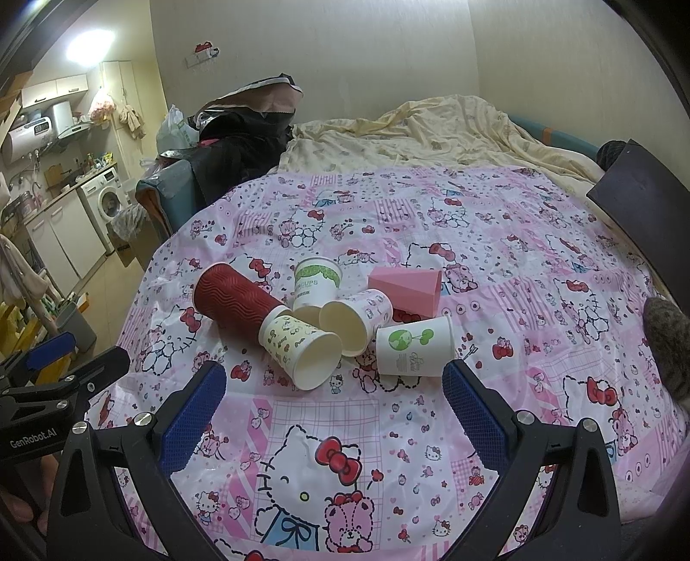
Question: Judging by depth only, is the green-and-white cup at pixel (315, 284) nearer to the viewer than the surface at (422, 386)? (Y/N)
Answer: N

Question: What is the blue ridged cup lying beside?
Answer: The ridged cup is dark red, not blue; it lies beside the other cups.

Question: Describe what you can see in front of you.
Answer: Several paper cups and a pink object are grouped on a pink and white sheet printed with cartoon cats. Rumpled cream fabric lies behind them against a plain wall, and a kitchen area with a washing machine is visible on the left. Black gripper parts with blue pads are in the foreground.

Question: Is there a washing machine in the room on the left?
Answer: Yes, there is a white front-loading washing machine there.

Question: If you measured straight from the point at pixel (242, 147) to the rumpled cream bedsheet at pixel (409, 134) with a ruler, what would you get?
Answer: around 83.2 cm

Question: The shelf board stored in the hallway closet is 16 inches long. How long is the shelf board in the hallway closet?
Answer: The shelf board is 16 inches long.

